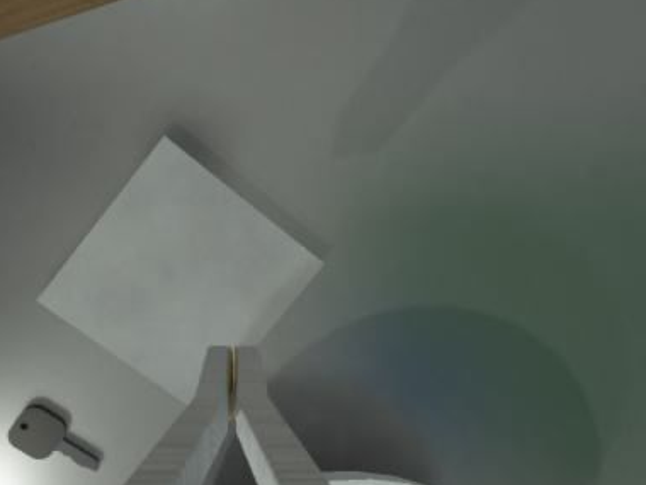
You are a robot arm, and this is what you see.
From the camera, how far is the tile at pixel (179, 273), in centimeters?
~23.3cm

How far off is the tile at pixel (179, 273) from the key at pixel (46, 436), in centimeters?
~10.4cm

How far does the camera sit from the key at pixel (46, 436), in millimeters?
~233mm

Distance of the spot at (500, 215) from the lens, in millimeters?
~275mm

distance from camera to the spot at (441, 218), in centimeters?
~26.7cm

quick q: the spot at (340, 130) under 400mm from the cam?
yes

